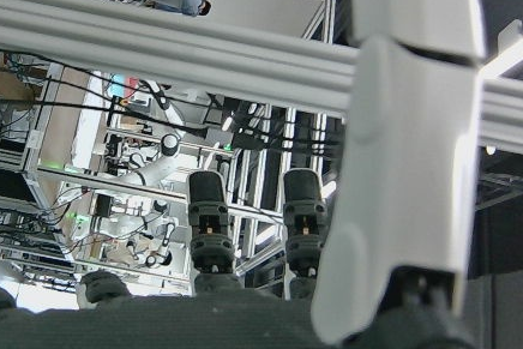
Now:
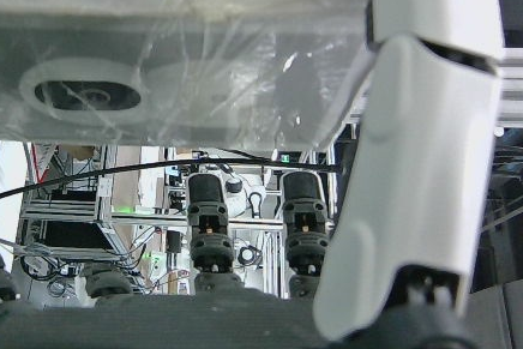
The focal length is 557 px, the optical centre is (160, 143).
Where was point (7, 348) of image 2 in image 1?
on the gripper
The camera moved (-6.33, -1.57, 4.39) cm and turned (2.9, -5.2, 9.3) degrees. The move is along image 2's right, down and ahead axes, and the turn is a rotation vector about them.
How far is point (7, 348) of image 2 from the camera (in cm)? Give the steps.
In image 1: it moves with the camera, so can't triangulate
Depth by eye ~ 9.7 cm
